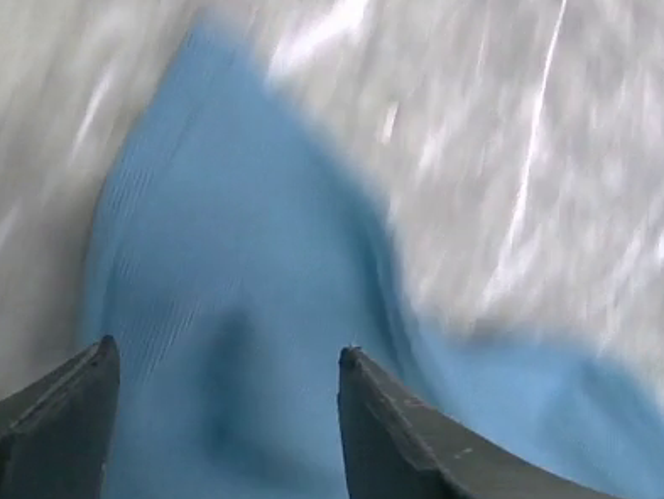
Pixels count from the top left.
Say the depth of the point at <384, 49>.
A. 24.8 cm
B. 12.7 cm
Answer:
A
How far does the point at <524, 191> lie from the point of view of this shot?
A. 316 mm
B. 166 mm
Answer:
A
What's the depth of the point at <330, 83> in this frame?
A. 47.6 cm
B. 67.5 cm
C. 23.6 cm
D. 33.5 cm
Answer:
C
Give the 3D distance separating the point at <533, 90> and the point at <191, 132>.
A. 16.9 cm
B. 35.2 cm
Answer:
A
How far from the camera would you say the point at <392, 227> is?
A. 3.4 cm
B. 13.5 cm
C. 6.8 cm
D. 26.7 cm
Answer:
D
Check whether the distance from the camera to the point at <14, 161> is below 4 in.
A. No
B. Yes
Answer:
A
